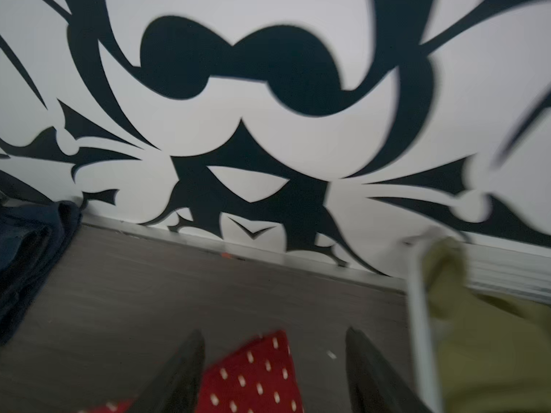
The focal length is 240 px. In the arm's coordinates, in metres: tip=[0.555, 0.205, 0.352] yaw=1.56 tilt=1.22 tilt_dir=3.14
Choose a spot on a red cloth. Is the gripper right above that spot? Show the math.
Red cloth: at (249, 384)
Spot straight below the gripper: (277, 412)
Gap right in the image ≈ -0.037 m
Gap up in the image ≈ 0.028 m
Image right, in the arm's axes = (cos(yaw), sin(yaw)) = (cos(1.56), sin(1.56)) = (0.011, 1.000)
Image up, in the arm's axes = (-sin(yaw), cos(yaw)) = (-1.000, 0.011)
Move = gap right × image right + gap up × image up = -0.037 × (0.011, 1.000) + 0.028 × (-1.000, 0.011) = (-0.028, -0.037) m
Target = tip + move = (0.555, 0.205) + (-0.028, -0.037) = (0.527, 0.168) m
Length of the move = √((-0.028)² + (-0.037)²) = 0.046 m
Lined up (within 0.02 m)? 0.046 ≥ 0.02, so no
